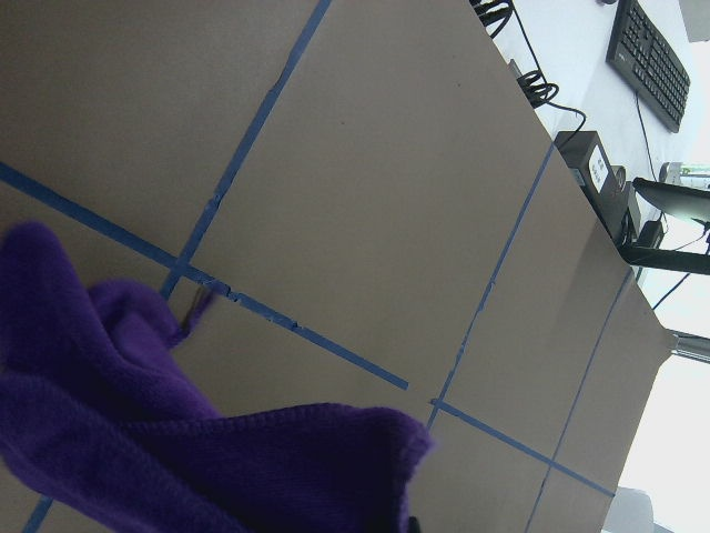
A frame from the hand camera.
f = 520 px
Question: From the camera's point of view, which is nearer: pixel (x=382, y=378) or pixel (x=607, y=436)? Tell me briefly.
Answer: Pixel (x=382, y=378), I think.

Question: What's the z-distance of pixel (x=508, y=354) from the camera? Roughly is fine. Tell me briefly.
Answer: Close to 76 cm.

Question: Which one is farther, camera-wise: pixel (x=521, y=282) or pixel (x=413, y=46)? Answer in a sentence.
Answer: It's pixel (x=521, y=282).

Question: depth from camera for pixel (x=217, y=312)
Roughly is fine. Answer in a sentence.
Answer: It's 43 cm away.

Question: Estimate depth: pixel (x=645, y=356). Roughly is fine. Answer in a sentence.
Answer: It's about 117 cm away.

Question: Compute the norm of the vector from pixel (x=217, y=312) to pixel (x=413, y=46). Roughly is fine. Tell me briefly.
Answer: Straight line: 33 cm.

